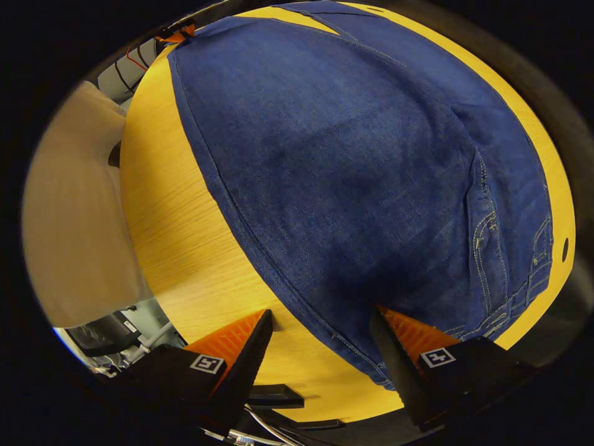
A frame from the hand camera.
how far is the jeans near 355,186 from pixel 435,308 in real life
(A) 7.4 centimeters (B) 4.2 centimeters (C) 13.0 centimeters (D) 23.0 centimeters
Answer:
C
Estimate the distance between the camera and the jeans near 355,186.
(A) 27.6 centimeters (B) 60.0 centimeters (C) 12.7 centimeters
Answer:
C
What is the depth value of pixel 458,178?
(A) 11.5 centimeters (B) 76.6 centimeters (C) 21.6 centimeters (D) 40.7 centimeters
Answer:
A
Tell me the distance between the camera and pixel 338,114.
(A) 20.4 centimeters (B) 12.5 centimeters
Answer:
B
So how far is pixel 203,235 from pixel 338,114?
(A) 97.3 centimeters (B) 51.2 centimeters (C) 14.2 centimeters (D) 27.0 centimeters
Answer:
C
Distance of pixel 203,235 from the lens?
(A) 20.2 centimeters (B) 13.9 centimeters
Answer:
B
